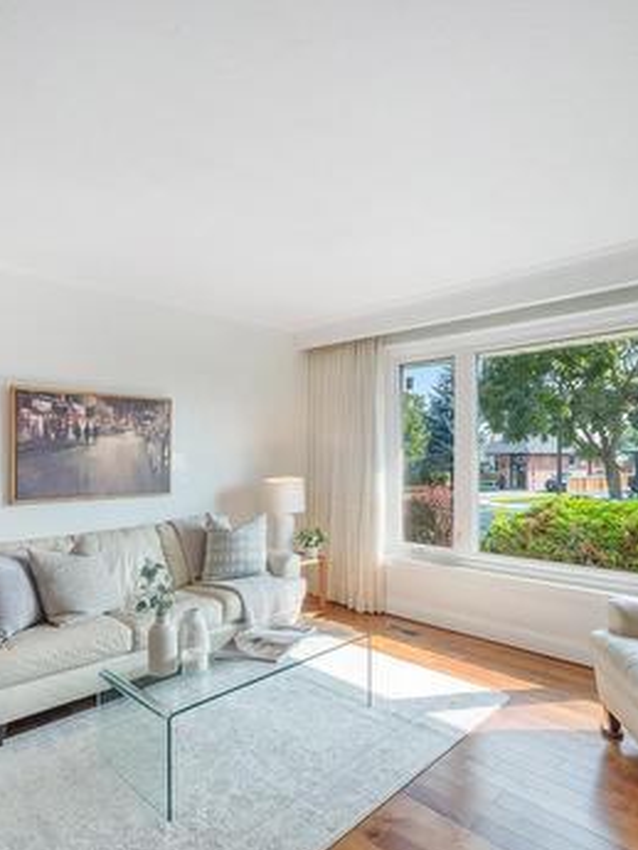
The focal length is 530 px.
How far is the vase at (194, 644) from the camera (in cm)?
247.1
